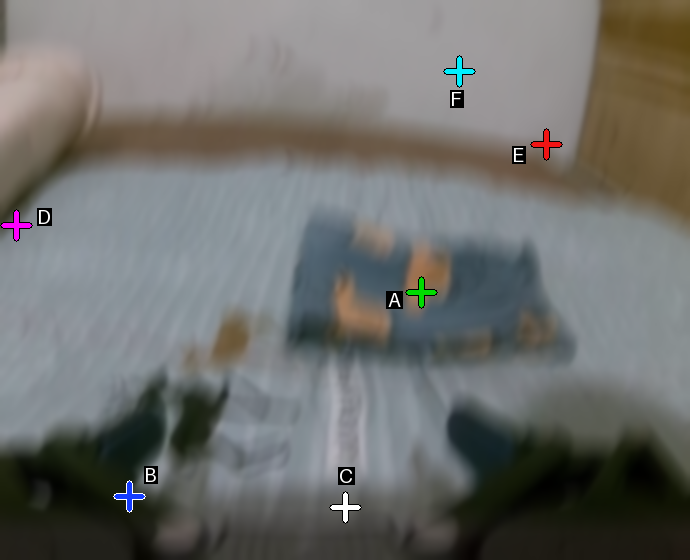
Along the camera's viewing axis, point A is 358 millimetres out.
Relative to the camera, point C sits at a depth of 186 millimetres.
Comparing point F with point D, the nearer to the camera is point D.
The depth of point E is 1477 millimetres.
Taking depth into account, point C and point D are 536 millimetres apart.
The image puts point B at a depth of 64 millimetres.
